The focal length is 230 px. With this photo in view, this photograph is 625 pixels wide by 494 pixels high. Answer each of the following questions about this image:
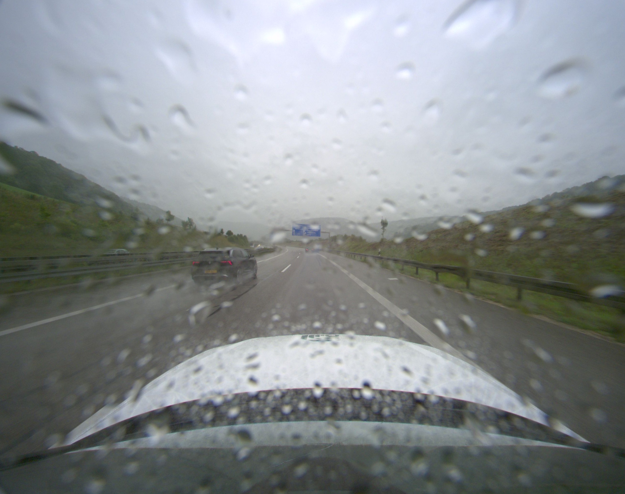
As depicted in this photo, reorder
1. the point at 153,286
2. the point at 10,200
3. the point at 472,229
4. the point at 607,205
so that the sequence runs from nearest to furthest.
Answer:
1. the point at 153,286
2. the point at 607,205
3. the point at 472,229
4. the point at 10,200

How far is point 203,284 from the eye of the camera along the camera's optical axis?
7828 millimetres

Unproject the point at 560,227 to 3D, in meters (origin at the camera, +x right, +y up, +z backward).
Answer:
(11.51, 0.84, -11.04)

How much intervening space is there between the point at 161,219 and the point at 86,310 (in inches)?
3284

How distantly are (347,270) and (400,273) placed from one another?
127 inches

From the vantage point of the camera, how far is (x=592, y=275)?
7420 millimetres

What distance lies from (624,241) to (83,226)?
5911 centimetres

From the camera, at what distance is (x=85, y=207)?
51.1 meters

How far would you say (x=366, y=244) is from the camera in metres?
47.4

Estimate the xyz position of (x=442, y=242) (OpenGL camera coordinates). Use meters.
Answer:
(10.53, 0.30, -19.61)

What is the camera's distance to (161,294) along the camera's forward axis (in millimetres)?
7484

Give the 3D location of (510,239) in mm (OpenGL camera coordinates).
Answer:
(10703, 346, -12957)

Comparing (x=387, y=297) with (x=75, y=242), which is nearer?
(x=387, y=297)

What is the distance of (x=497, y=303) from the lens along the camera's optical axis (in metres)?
5.95

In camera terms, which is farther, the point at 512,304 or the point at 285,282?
the point at 285,282

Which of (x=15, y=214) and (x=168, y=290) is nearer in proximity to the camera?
(x=168, y=290)

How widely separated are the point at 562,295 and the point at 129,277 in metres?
18.1

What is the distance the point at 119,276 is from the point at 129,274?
0.87 metres

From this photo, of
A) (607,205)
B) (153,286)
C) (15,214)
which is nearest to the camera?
(153,286)

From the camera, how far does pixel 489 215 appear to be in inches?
769

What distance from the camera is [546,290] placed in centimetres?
513

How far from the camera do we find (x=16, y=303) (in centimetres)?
837

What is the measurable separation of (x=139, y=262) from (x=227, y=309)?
489 inches
